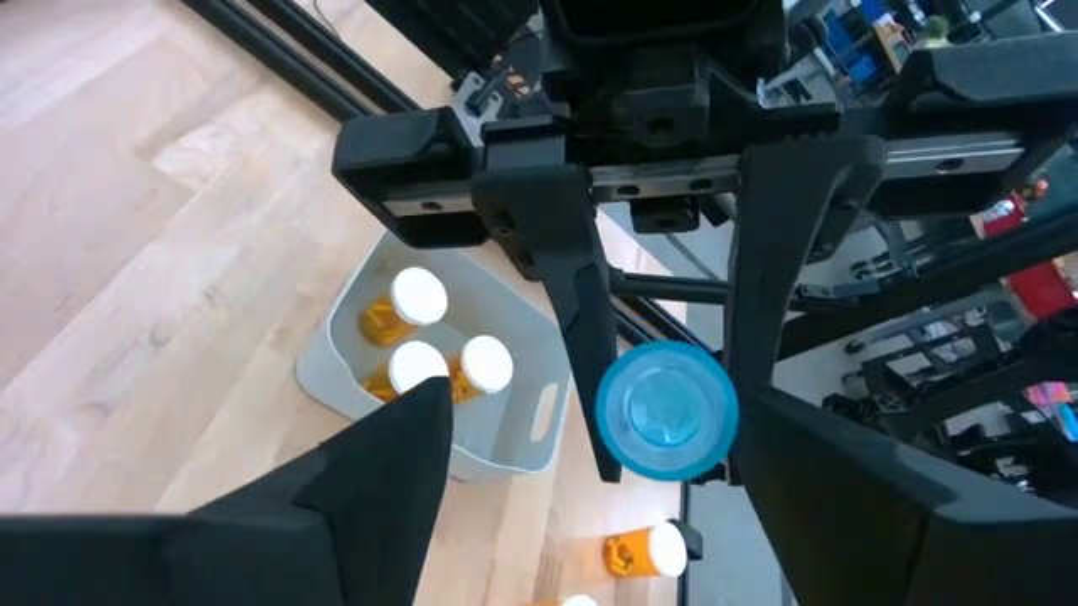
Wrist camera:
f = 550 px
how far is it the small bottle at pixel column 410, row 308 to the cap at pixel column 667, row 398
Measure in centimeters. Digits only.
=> 31.7
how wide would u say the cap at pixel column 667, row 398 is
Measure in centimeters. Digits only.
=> 2.6
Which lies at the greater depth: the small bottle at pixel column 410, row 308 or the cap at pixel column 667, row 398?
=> small bottle
